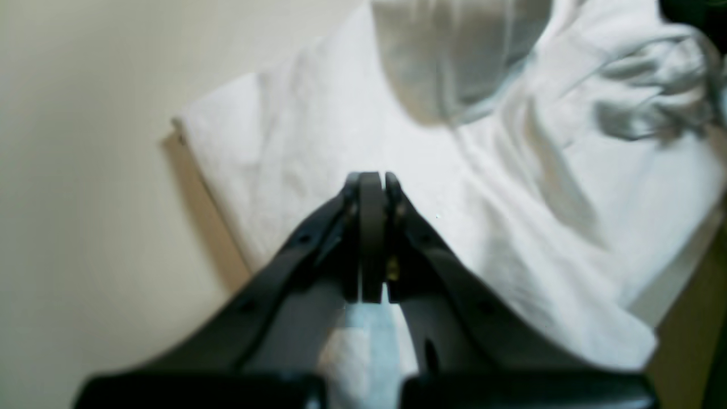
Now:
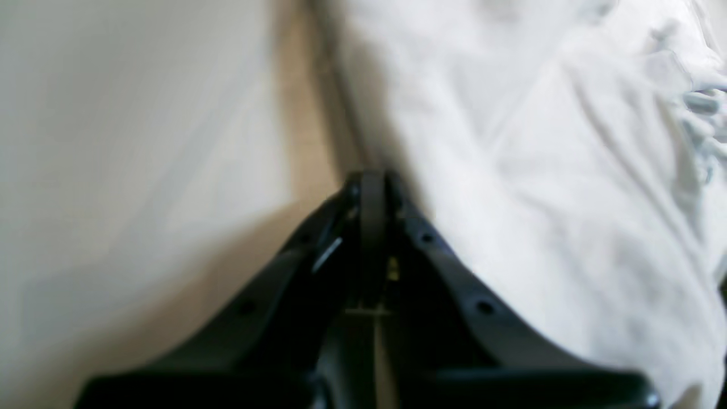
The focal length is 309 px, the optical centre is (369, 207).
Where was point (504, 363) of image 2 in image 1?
on the gripper
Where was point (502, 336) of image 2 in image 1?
on the gripper
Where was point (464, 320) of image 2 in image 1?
on the gripper
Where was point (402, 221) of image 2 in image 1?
on the gripper
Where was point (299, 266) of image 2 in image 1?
on the gripper
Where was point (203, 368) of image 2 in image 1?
on the gripper
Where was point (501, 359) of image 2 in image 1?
on the gripper
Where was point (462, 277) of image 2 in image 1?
on the gripper
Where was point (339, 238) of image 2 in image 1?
on the gripper
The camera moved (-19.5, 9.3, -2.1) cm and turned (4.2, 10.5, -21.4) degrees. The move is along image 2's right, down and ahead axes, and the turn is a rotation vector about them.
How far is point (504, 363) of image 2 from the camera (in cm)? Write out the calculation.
In image 1: it moves with the camera, so can't triangulate
Depth ~ 5.2 cm
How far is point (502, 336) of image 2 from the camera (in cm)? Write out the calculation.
In image 1: it moves with the camera, so can't triangulate
Depth ~ 5.8 cm
